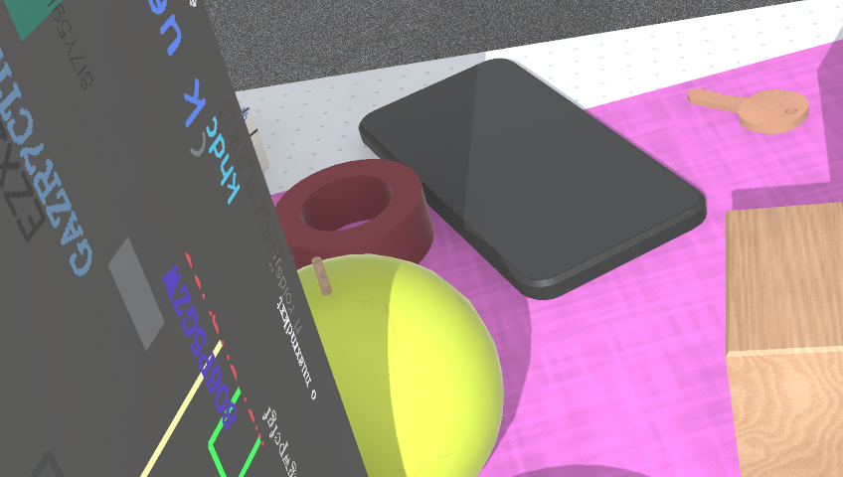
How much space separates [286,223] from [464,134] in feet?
0.265

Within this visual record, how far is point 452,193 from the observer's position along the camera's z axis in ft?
1.553

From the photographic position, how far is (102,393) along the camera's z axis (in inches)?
7.87

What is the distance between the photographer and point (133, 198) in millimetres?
208

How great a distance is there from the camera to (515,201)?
18.14 inches

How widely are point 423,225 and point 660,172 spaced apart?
8.0 cm

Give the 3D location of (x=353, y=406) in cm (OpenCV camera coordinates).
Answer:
(-1.6, 3.9, 32.1)

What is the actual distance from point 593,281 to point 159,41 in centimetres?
23.9

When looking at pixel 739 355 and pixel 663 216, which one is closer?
pixel 739 355

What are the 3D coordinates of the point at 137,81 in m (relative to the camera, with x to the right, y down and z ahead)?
(-0.043, -0.024, 0.209)

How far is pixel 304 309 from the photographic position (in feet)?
0.865

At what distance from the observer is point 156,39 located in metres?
0.215

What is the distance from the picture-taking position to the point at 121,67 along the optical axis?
0.674 feet

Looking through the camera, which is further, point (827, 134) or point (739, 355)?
point (827, 134)

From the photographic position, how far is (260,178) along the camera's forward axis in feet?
0.811

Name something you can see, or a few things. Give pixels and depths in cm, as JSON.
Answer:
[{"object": "phone", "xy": [532, 177], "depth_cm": 47.0}]

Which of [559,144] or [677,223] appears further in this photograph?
[559,144]

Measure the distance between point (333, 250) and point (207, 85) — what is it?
0.216m
